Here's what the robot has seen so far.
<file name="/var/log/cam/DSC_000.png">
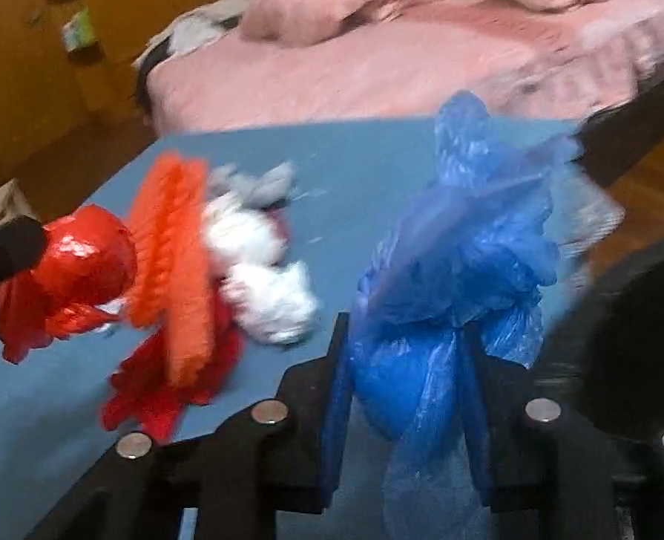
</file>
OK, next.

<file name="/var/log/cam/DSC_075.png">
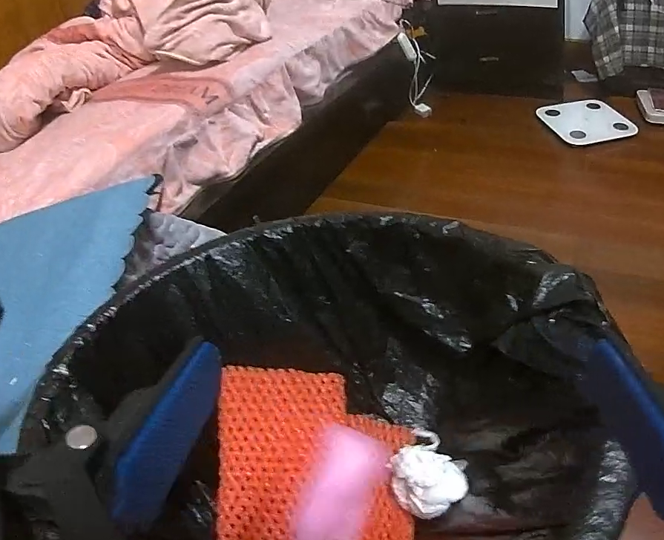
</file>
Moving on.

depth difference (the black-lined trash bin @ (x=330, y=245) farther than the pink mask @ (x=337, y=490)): 7.7 centimeters
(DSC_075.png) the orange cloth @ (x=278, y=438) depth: 30.6 centimeters
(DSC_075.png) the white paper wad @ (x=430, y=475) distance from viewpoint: 26.8 centimeters
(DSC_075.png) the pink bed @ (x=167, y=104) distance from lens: 87.8 centimeters
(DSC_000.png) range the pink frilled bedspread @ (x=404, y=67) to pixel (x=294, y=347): 63.5 centimeters
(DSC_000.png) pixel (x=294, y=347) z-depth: 28.7 centimeters
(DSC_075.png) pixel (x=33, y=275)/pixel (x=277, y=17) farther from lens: Pixel (x=277, y=17)
